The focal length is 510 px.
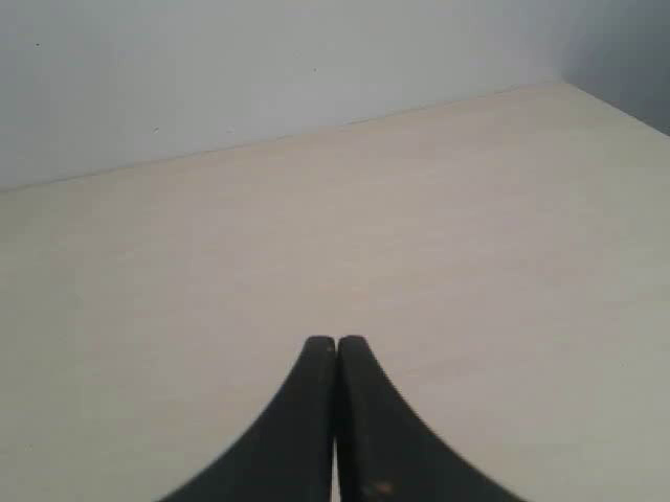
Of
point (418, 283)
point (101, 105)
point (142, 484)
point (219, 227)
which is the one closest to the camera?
point (142, 484)

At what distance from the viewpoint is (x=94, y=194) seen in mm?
591

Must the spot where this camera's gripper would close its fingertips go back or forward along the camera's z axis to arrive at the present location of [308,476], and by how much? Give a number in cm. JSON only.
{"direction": "back", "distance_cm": 5.4}

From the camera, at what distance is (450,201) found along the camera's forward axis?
0.485m

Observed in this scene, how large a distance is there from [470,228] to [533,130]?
8.18 inches

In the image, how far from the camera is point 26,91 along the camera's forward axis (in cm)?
57.8

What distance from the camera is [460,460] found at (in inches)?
2.80

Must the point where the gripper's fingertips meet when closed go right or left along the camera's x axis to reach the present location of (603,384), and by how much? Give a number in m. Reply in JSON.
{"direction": "right", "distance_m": 0.159}

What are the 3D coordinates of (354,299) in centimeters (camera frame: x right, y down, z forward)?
(1.6, 5.2, 39.1)

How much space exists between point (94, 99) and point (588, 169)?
53.6cm

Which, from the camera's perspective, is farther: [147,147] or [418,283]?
[147,147]

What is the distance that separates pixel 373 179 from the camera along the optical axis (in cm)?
53.9

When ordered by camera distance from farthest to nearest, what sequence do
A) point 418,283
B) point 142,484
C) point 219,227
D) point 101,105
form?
1. point 101,105
2. point 219,227
3. point 418,283
4. point 142,484

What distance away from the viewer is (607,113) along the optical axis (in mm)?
595

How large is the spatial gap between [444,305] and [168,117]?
42.1cm

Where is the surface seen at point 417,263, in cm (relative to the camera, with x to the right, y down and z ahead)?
(6.8, 2.6, 41.7)

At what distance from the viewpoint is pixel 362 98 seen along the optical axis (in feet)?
2.128

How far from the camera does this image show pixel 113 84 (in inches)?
23.18

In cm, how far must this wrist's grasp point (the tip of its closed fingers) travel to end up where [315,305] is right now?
27.2

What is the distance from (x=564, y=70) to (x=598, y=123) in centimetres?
13.4

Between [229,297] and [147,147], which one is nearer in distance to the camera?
[229,297]

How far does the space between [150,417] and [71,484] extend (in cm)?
5.3

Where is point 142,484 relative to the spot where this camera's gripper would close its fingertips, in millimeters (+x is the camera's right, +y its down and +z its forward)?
(-105, 109, 169)

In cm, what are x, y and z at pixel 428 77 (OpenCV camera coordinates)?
(11.9, -19.1, 64.8)

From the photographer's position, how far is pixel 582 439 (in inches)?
10.99

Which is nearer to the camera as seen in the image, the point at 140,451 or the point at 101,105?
the point at 140,451

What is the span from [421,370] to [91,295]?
0.281 metres
